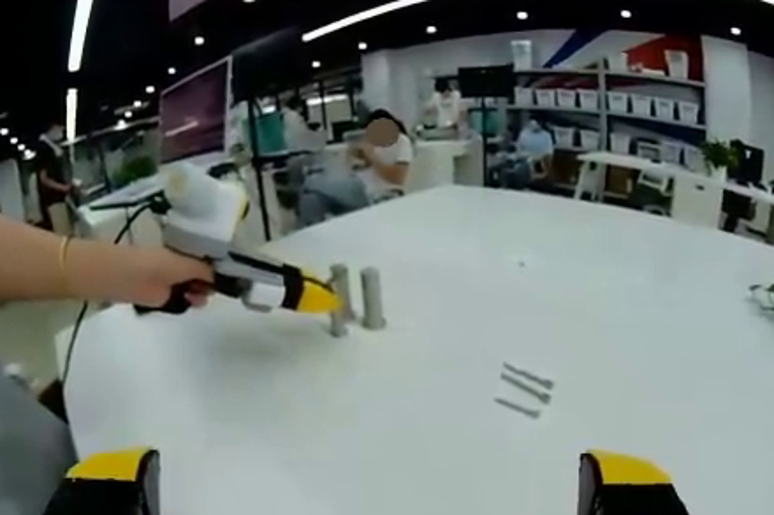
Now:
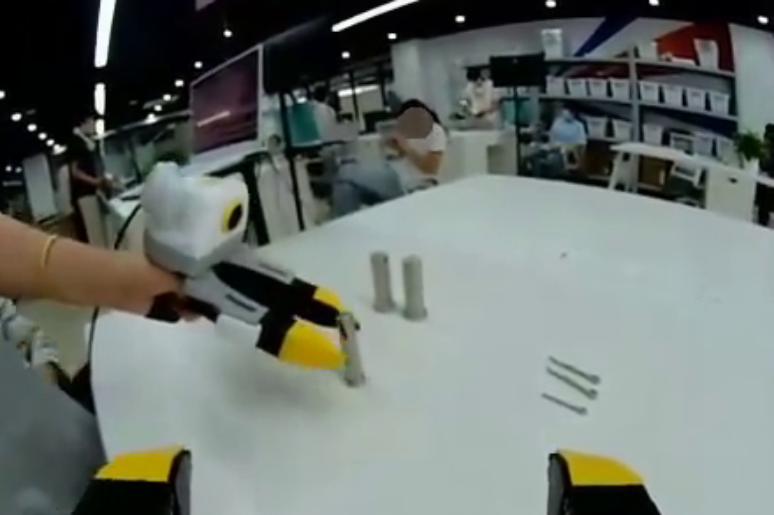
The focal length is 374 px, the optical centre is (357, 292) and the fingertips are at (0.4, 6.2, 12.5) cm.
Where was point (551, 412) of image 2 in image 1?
[504, 416]
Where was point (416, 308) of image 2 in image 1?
[374, 318]
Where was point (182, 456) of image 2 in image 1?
[150, 455]
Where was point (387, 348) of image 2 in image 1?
[350, 357]
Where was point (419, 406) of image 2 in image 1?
[379, 412]
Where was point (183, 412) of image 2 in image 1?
[156, 416]
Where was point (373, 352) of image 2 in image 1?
[338, 360]
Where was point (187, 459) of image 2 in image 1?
[155, 459]
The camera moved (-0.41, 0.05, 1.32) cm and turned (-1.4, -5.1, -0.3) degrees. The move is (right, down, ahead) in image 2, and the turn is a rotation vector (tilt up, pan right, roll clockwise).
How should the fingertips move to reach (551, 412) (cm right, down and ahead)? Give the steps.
In image 1: (504, 416)
Lens distortion: too large to triangulate
Estimated depth ≈ 23.7 cm
Right of the camera ≈ 14.2 cm
Down from the camera ≈ 8.8 cm
From the fingertips = (right, down, depth) − fingertips = (14.2, 8.8, 23.7) − (0.4, 6.2, 12.5) = (13.8, 2.6, 11.2) cm
Would the fingertips close on that exact spot? no
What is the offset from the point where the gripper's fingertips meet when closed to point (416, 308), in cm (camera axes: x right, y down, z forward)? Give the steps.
In image 1: (374, 318)
Lens distortion: small
Without the rotation = (374, 318) rotated by (1.4, 5.1, 0.3) degrees = (407, 309)
Parallax in x = 407 − 416 = -9 px, too small to triangulate
Estimated depth ≈ 38.2 cm
Right of the camera = (x − centre x) × depth ÷ focal length = (416 − 357) × 38.2 ÷ 374 = 6.0 cm
Down from the camera = (y − centre y) × depth ÷ focal length = (308 − 292) × 38.2 ÷ 374 = 1.6 cm
From the fingertips = (right, down, depth) − fingertips = (6.0, 1.6, 38.2) − (0.4, 6.2, 12.5) = (5.6, -4.6, 25.7) cm
Would the fingertips close on that exact spot? no
